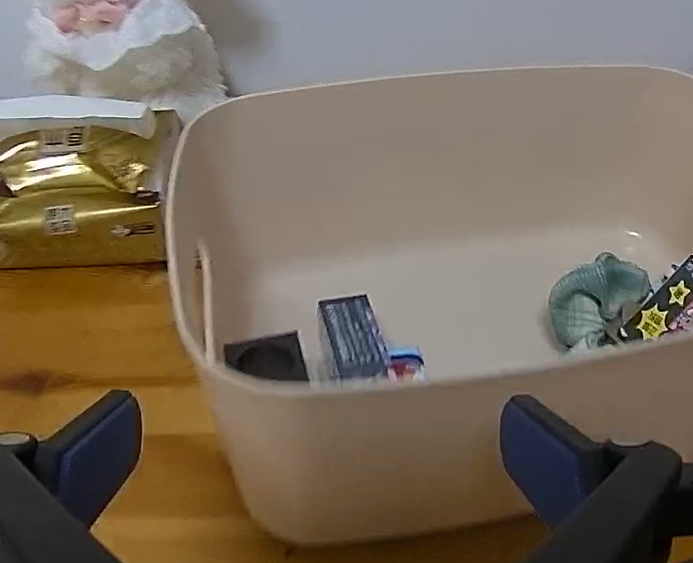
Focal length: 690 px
the white plush lamb seen at <117, 1> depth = 441 millimeters
the gold packet seen at <60, 199> camera depth = 406 millimeters
sensor-to-spot at <426, 221> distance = 407 millimeters
the blue card box seen at <348, 334> camera range = 316 millimeters
the gold packet seen at <60, 199> → the star-printed box seen at <685, 301> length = 362 millimeters
the spot at <36, 244> distance to camera = 412 millimeters
distance the white plush lamb seen at <117, 1> to the wooden table seen at <60, 348> = 244 millimeters
